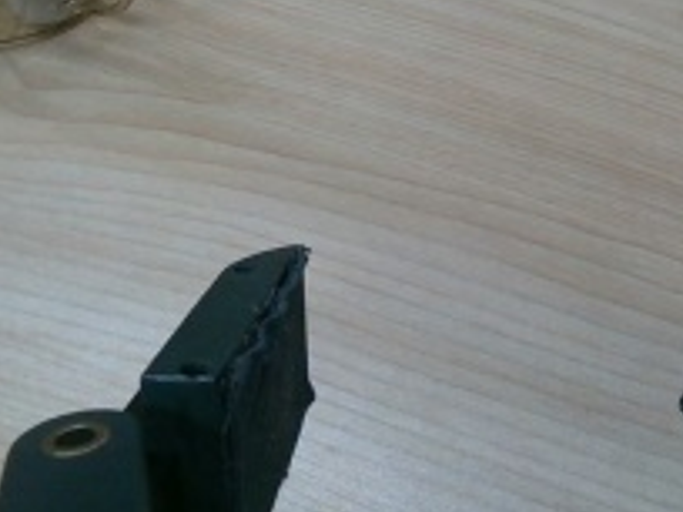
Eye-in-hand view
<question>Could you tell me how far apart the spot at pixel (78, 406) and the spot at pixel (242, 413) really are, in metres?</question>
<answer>0.122</answer>
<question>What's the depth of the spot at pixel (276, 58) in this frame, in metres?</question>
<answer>0.241</answer>
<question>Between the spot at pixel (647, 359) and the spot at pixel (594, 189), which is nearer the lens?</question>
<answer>spot at pixel (647, 359)</answer>
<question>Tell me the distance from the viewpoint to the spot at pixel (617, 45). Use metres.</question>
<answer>0.226</answer>
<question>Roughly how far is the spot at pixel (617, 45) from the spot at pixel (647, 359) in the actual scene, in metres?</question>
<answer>0.111</answer>
